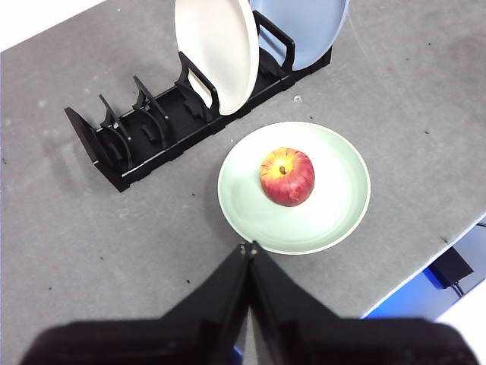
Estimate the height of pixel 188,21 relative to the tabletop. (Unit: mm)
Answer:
96
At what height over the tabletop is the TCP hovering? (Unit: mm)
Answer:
301
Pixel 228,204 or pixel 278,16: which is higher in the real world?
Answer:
pixel 278,16
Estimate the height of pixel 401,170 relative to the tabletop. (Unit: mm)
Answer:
0
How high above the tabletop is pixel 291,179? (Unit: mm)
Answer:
66
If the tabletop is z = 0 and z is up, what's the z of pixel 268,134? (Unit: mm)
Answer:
21
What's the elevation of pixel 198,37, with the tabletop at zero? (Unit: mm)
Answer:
79
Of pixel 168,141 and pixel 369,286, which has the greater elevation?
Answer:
pixel 168,141
